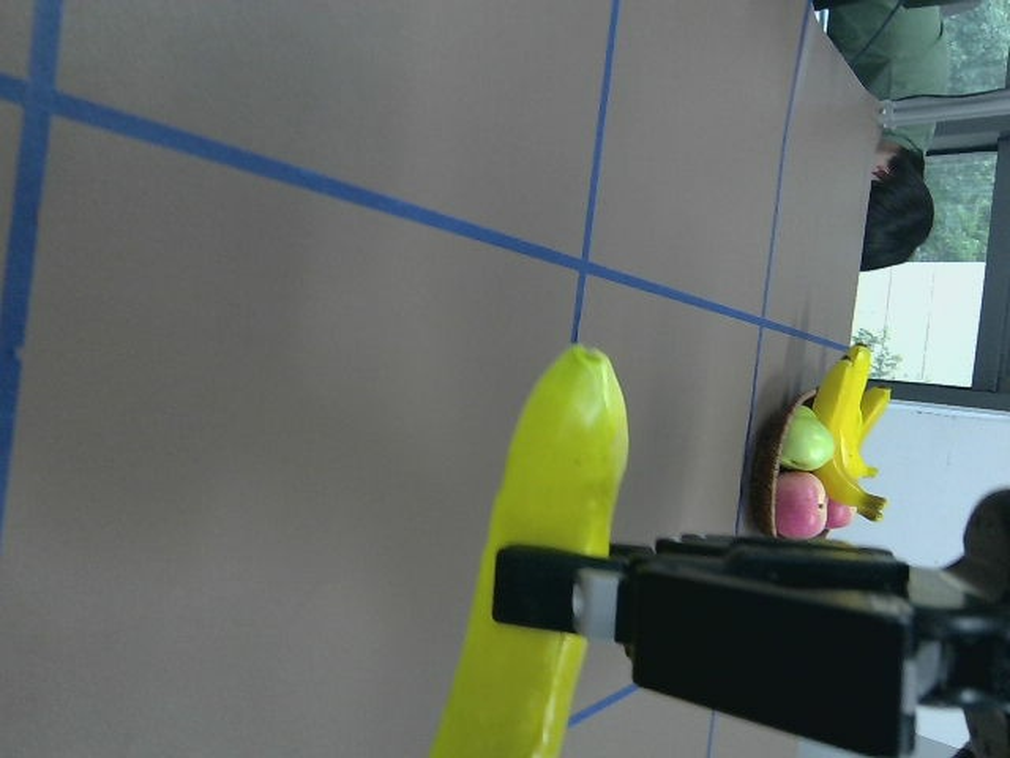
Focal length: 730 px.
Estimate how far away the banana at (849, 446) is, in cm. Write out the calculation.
Real size ≈ 20.5 cm
Edge pixels: (848, 503), (853, 345)
Size in the image = √((853 - 848)² + (503 - 345)²) = 158 px
Distance = focal length × real size / size in the image = 730 × 20.5 / 158 = 94.7 cm
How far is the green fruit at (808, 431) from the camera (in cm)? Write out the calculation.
Real size ≈ 7.8 cm
Edge pixels: (808, 408), (808, 469)
Size in the image = 469 - 408 = 61 px
Distance = focal length × real size / size in the image = 730 × 7.8 / 61 = 93.3 cm
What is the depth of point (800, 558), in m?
0.185
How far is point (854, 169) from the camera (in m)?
1.127
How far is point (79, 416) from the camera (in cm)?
31.3
